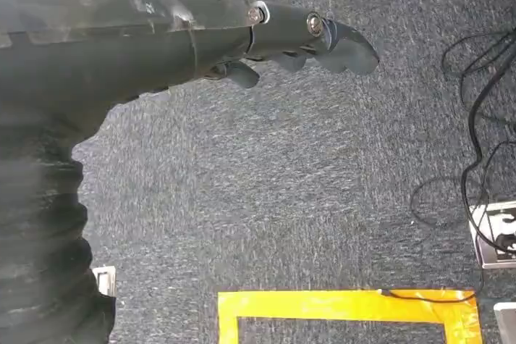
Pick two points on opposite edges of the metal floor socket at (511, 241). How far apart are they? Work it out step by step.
Real span: about 11.1 cm
Edge pixels: (507, 202), (514, 267)
Apparent span = sqrt((514 - 507)^2 + (267 - 202)^2) = 65 px
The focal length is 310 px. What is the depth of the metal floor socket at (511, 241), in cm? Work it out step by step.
Depth = focal length * real span / apparent span = 310 * 11.1 / 65 = 52.9 cm
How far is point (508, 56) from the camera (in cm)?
58.8
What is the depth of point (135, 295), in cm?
92.5
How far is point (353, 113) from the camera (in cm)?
71.4
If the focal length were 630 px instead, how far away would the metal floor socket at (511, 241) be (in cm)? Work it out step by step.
Depth = focal length * real span / apparent span = 630 * 11.1 / 65 = 107.6 cm
